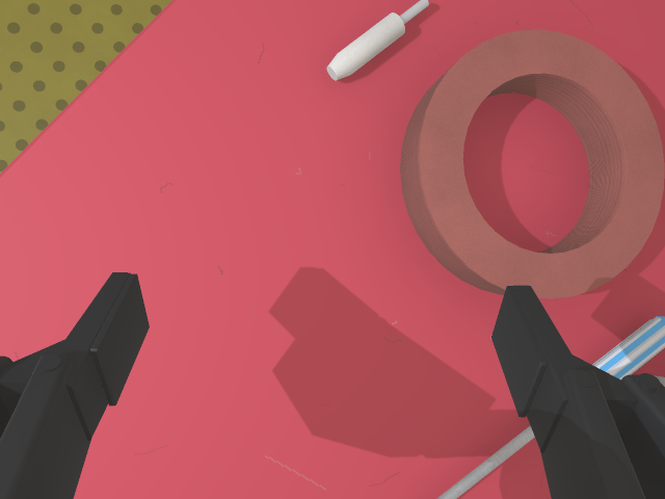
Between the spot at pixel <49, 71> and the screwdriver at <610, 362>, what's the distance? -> Roughly 83.9 centimeters.
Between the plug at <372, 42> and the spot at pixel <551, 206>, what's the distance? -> Roughly 11.2 centimeters.
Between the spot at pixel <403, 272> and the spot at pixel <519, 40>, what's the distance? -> Roughly 10.9 centimeters.
